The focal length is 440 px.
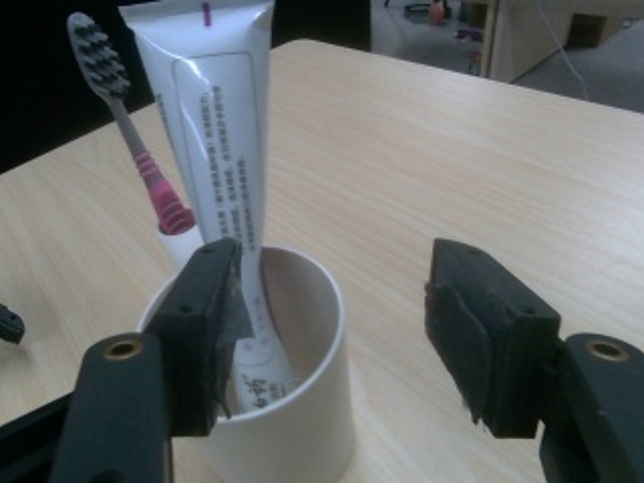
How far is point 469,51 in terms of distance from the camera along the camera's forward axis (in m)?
2.22

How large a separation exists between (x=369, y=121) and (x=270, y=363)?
33.1cm

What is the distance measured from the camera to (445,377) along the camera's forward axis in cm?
23.5

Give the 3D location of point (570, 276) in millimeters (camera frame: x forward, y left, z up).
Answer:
(275, -151, -22)

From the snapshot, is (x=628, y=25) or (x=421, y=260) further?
(x=628, y=25)

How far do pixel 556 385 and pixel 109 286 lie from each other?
30.9 cm

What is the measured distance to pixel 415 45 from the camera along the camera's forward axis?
2371 millimetres

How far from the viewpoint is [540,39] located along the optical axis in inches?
74.54

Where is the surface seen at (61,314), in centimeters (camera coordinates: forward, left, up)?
(29.7, 18.4, -5.2)

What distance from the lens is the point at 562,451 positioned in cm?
6.7

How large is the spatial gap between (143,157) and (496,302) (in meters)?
0.16

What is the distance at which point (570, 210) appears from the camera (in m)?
0.32

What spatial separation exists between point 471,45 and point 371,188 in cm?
225.5

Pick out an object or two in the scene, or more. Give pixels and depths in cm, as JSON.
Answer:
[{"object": "white toothpaste tube", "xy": [216, 151], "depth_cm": 13.3}, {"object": "toothbrush", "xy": [164, 200], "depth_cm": 19.0}, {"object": "white cup", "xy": [294, 437], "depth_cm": 14.5}]

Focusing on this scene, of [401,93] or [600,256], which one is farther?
[401,93]

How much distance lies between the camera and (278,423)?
13.5 cm

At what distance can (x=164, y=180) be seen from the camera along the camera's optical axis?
18.9cm

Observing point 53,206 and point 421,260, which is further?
point 53,206
